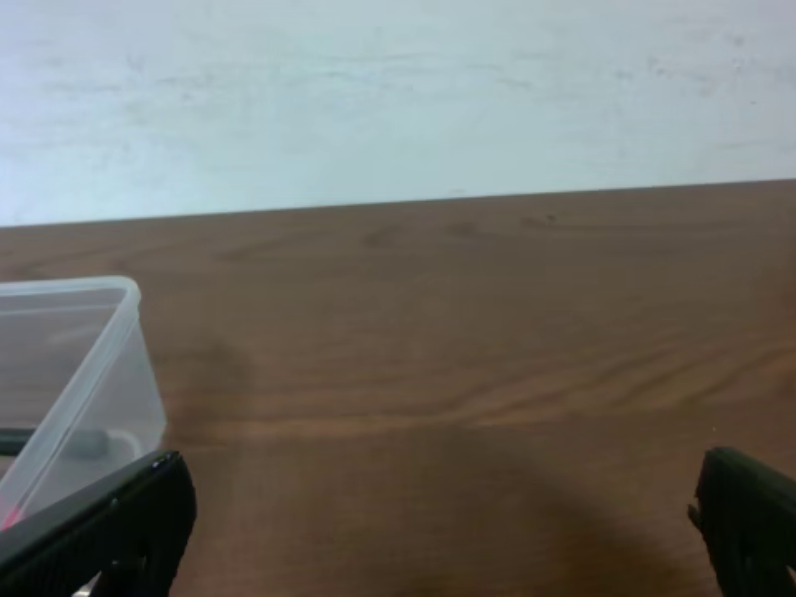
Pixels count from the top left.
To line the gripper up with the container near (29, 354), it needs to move 24.4 cm left.
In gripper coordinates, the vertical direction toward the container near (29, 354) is down.
